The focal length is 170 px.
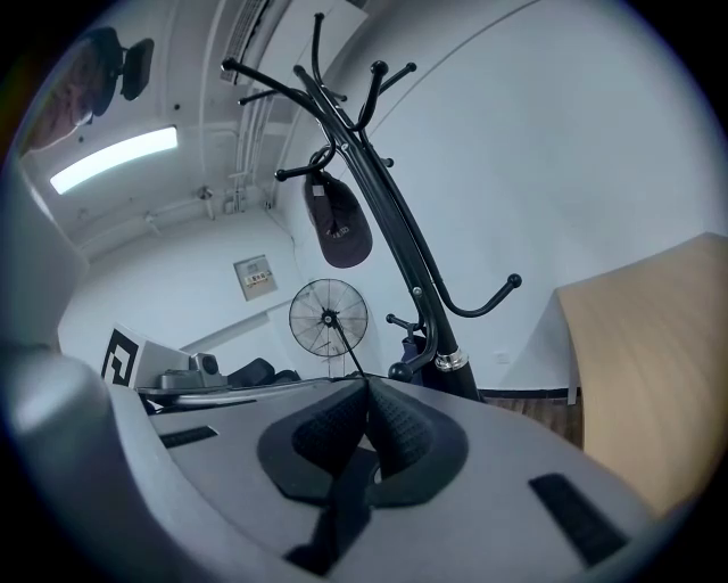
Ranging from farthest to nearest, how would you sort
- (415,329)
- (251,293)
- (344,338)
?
(251,293) → (344,338) → (415,329)

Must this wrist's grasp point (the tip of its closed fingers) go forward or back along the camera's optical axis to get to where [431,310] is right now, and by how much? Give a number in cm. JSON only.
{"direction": "forward", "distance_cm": 12.1}

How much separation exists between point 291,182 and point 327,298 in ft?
5.670

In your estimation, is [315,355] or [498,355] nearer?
[498,355]

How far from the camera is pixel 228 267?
6.616 feet

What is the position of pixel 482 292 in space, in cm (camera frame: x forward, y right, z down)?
(89.9, 67.7, -1.9)

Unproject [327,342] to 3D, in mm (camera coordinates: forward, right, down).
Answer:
(1823, -440, 514)

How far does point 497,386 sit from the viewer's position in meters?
0.974

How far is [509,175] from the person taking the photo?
59.1 cm

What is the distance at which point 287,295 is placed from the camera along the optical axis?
2.419 m

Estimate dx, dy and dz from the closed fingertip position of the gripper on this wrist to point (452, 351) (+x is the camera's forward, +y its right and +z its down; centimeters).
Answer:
(13.6, 13.7, 3.3)

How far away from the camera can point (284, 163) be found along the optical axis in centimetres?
191.8

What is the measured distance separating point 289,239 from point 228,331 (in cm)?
168.1

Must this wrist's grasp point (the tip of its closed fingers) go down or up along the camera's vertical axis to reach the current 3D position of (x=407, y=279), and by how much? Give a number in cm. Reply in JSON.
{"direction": "up", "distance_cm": 7.5}

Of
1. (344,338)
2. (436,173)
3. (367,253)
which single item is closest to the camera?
(367,253)

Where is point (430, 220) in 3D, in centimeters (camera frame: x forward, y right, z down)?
(98.4, 39.3, -46.6)

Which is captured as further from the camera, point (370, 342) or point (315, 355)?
point (315, 355)

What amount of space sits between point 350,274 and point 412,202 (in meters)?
0.981

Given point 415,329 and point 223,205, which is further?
point 223,205

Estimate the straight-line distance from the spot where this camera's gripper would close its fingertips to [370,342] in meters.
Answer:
1.927

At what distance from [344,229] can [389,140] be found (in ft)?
3.395

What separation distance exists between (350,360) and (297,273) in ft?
5.043

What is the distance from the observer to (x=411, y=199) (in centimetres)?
102.2

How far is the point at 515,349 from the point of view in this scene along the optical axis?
82.9 cm

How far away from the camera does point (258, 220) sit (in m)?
2.413

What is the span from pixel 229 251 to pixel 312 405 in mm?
2888

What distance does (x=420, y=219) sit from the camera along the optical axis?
1.031 m
